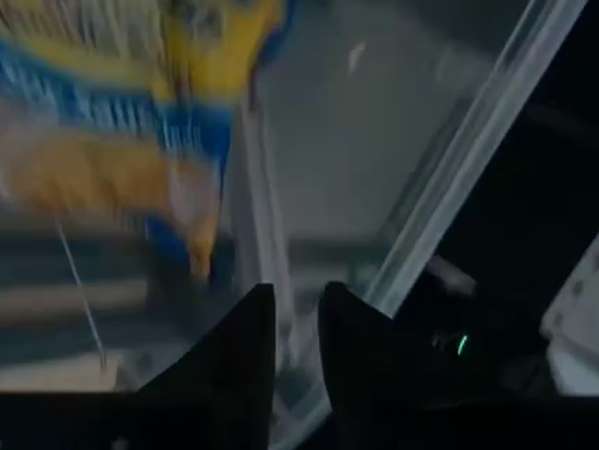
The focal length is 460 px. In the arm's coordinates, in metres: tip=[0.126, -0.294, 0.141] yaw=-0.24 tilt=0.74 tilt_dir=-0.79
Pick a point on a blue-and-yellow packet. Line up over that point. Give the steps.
Blue-and-yellow packet: pixel (86, 62)
Where the gripper would land: (82, 101)
Offset right in the image: about 0.005 m
Offset up in the image: about 0.016 m
Image right, in the arm's axes = (cos(yaw), sin(yaw)) = (cos(-0.24), sin(-0.24)) = (0.971, -0.238)
Image up, in the arm's axes = (-sin(yaw), cos(yaw)) = (0.238, 0.971)
Move = offset right * image right + offset up * image up = 0.005 * (0.971, -0.238) + 0.016 * (0.238, 0.971) = (0.009, 0.014) m
New position = tip + move = (0.126, -0.294) + (0.009, 0.014) = (0.135, -0.280) m
Length of the move = sqrt(0.009^2 + 0.014^2) = 0.017 m
Lined up before the move (within 0.02 m)? 0.017 < 0.02, so yes
